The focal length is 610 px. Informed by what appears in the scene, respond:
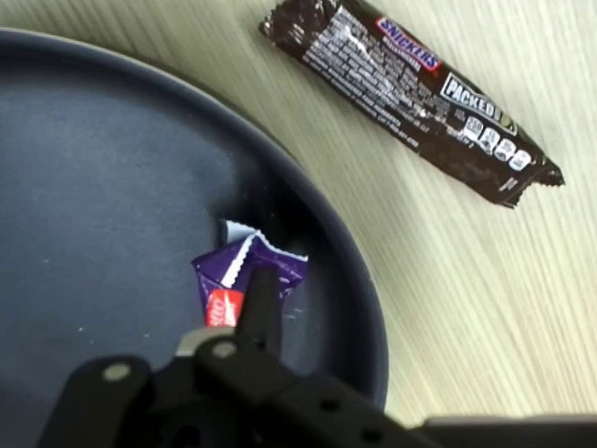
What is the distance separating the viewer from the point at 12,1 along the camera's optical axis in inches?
9.42

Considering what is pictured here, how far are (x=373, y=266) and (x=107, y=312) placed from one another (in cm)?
13.0

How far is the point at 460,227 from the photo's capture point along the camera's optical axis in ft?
0.945

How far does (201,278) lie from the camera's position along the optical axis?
0.844 feet

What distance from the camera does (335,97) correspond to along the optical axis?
10.18 inches

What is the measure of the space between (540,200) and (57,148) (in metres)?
0.218

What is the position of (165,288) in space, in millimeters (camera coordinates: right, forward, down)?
(-63, 293, 31)

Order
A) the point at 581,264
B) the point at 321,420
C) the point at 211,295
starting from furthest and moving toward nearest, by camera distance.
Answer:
the point at 581,264, the point at 211,295, the point at 321,420

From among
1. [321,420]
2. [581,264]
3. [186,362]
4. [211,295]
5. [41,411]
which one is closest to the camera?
[321,420]

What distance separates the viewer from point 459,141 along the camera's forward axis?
240mm

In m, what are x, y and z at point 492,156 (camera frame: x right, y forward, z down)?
(0.079, 0.244, -0.028)

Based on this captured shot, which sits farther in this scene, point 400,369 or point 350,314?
point 400,369

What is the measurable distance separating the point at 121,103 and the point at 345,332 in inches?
5.55

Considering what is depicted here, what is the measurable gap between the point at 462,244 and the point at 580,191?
0.199 feet

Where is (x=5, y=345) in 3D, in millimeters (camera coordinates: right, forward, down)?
(-142, 304, 59)

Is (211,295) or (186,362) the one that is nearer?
(186,362)

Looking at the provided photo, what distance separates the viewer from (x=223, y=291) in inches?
10.05

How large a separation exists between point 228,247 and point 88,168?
0.232 feet

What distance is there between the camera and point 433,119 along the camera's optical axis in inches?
9.30

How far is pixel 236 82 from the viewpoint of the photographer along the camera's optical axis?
0.255 m

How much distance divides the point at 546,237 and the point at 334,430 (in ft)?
0.785

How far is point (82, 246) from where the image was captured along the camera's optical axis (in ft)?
0.925

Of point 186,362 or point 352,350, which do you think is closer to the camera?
point 186,362
